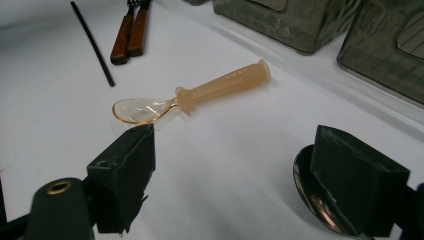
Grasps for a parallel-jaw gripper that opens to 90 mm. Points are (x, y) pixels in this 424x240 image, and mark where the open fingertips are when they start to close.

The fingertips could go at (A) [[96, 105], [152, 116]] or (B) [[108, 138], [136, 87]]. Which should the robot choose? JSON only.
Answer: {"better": "A", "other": "slips"}

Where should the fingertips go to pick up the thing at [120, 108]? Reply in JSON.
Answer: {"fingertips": [[106, 110], [138, 111]]}

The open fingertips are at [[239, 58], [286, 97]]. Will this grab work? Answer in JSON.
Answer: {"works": true}

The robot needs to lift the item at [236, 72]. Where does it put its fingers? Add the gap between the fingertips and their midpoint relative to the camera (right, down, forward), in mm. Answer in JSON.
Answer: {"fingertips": [[216, 77], [229, 102]], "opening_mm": 34, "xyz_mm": [9, -26, 186]}

